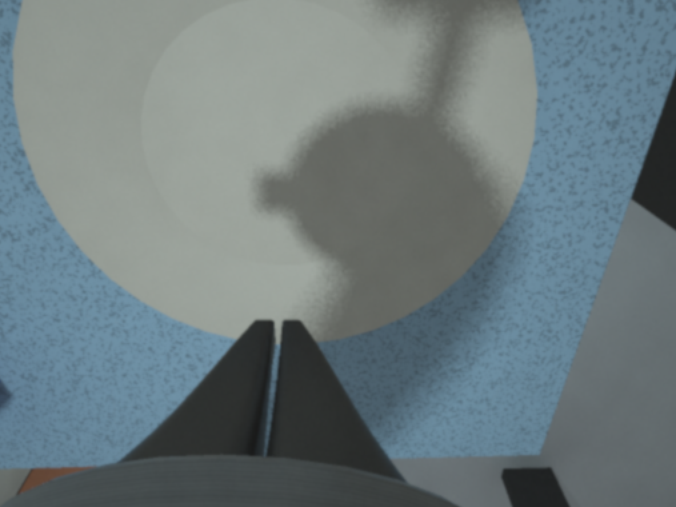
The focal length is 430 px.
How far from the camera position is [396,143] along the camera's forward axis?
0.646ft

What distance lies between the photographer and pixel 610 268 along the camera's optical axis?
1.182m

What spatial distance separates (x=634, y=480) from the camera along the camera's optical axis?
68.83 inches

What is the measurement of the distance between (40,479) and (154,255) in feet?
5.264

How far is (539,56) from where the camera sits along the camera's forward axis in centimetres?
18.2

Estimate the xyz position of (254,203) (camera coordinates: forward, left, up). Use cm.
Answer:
(21.1, 4.2, 2.5)

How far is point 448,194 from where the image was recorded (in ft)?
0.674

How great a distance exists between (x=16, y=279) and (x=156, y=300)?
3.33 inches

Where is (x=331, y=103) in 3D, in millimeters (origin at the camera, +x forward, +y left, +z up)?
(186, 3, 66)

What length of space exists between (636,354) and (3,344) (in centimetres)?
158.6

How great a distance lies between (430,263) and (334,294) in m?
0.054

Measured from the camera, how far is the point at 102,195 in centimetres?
19.8

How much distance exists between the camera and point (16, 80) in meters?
0.165

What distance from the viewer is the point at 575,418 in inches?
60.15

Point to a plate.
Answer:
(276,108)

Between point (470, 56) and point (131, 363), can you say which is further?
point (131, 363)
